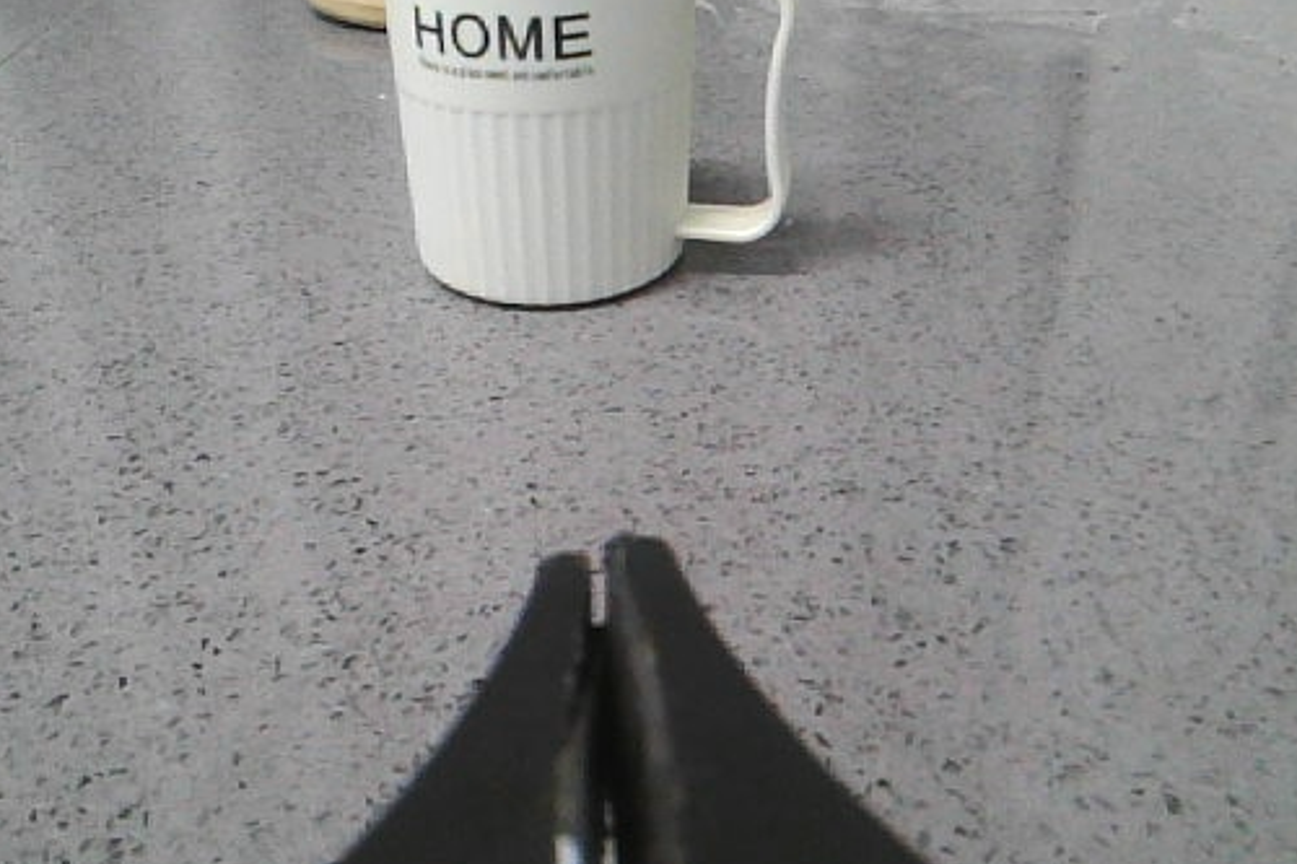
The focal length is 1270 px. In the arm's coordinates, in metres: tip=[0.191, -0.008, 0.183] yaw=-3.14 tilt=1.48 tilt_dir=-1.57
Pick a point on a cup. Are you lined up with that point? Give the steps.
Cup: pixel (548, 89)
Going straight down, the gripper lands: below the picture
Gap right in the picture ~ -0.014 m
Gap up in the picture ~ 0.209 m
Picture right, in the arm's axes = (cos(yaw), sin(yaw)) = (cos(-3.14), sin(-3.14)) = (-1.000, -0.002)
Picture up, in the arm's axes = (-sin(yaw), cos(yaw)) = (0.002, -1.000)
Move = gap right * picture right + gap up * picture up = -0.014 * (-1.000, -0.002) + 0.209 * (0.002, -1.000) = (0.014, -0.209) m
Goal = tip + move = (0.191, -0.008) + (0.014, -0.209) = (0.205, -0.217) m
Length of the move = sqrt(0.014**2 + (-0.209)**2) = 0.209 m
Lined up (within 0.02 m)? 0.209 >= 0.02, so no
